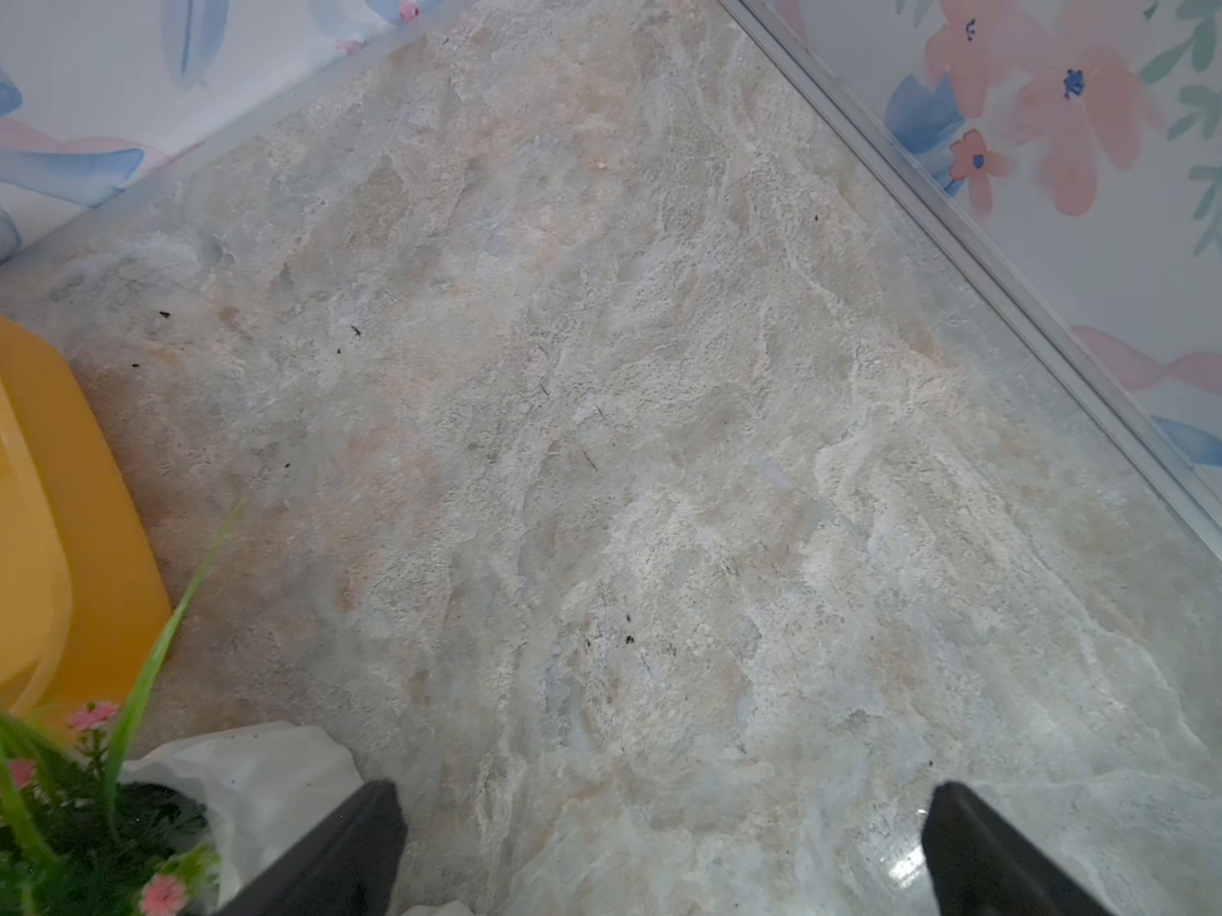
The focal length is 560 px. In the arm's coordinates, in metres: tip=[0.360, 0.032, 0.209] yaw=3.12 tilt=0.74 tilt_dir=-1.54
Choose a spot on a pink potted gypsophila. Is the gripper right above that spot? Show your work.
Pink potted gypsophila: at (63, 865)
Going straight down, the gripper lands at: (691, 713)
Offset right in the image ≈ -0.186 m
Offset up in the image ≈ -0.034 m
Image right, in the arm's axes = (cos(yaw), sin(yaw)) = (cos(3.12), sin(3.12)) = (-1.000, 0.022)
Image up, in the arm's axes = (-sin(yaw), cos(yaw)) = (-0.022, -1.000)
Move = offset right * image right + offset up * image up = -0.186 * (-1.000, 0.022) + (-0.034) * (-0.022, -1.000) = (0.187, 0.030) m
New position = tip + move = (0.360, 0.032) + (0.187, 0.030) = (0.547, 0.062) m
Length of the move = sqrt(0.187^2 + 0.030^2) = 0.189 m
Lined up (within 0.02 m)? 0.189 >= 0.02, so no
